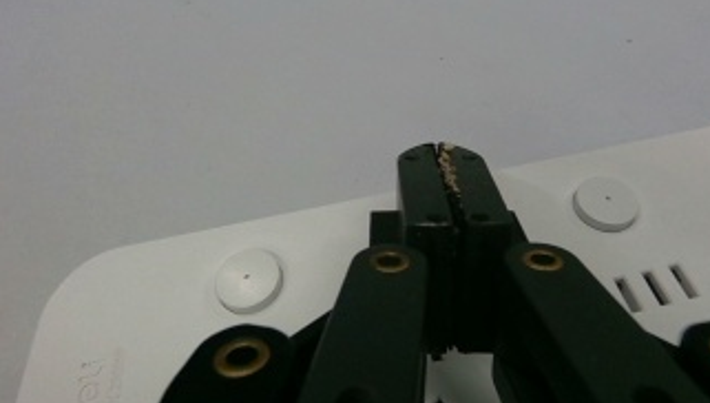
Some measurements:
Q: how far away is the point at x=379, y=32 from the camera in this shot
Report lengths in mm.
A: 221 millimetres
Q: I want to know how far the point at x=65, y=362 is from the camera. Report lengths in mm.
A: 103 millimetres
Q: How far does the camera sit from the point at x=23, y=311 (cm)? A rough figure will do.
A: 15 centimetres
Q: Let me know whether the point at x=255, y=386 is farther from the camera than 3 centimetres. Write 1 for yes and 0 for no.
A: 1
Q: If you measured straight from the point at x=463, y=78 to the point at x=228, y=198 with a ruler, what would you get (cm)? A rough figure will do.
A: 10 centimetres
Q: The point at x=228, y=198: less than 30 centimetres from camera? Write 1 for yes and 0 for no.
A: 1
